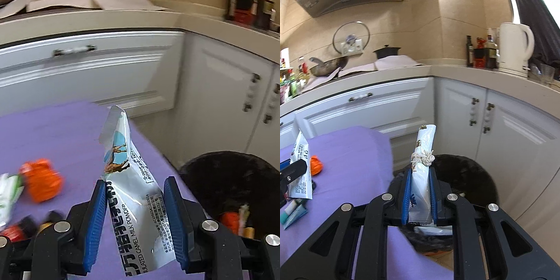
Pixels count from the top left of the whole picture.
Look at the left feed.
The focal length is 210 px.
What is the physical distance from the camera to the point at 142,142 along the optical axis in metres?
0.334

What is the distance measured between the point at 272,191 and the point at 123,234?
41.8cm

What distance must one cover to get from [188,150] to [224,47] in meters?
0.465

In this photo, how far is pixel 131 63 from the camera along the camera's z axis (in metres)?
0.652

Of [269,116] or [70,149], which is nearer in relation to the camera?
[70,149]

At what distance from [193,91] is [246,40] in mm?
316

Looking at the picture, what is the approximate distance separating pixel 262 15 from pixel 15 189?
0.976 m

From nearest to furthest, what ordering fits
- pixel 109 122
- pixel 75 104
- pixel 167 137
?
pixel 109 122
pixel 75 104
pixel 167 137

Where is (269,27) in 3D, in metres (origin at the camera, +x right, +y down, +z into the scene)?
(0.551, -0.469, 0.687)

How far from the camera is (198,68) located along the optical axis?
0.716 m

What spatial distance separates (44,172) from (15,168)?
0.080 metres

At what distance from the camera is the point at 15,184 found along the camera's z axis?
0.221m

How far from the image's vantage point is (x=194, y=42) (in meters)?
0.687

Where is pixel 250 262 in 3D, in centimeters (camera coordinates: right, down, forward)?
(4.1, 4.6, 6.3)

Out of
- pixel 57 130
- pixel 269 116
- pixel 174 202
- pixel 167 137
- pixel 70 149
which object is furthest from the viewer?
pixel 167 137

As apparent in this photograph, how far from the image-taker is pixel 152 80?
2.403 ft

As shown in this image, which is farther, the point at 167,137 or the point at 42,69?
the point at 167,137

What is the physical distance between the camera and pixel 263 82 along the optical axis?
1.666 feet

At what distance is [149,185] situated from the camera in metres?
0.118

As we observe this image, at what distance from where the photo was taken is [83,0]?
57.2 centimetres

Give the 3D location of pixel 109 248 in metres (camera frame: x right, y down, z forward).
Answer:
(-0.029, 0.108, 0.190)

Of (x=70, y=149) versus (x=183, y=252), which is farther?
(x=70, y=149)

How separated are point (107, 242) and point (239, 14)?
1.070 m
